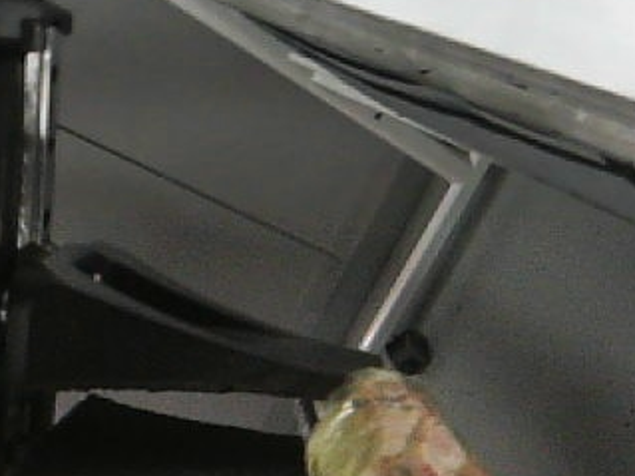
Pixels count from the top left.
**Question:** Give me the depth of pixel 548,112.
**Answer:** 29.8 centimetres

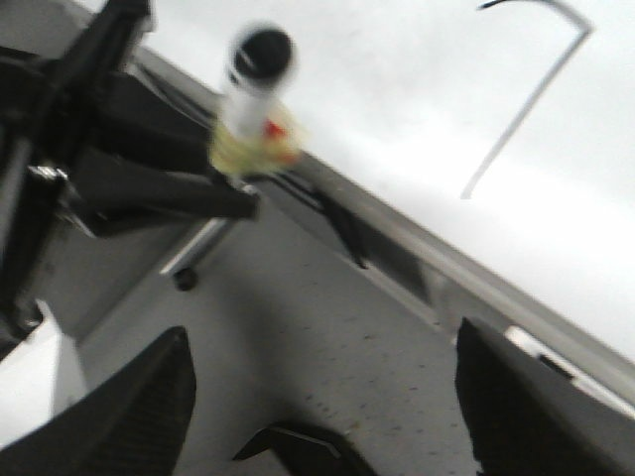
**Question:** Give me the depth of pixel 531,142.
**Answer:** 23.8 centimetres

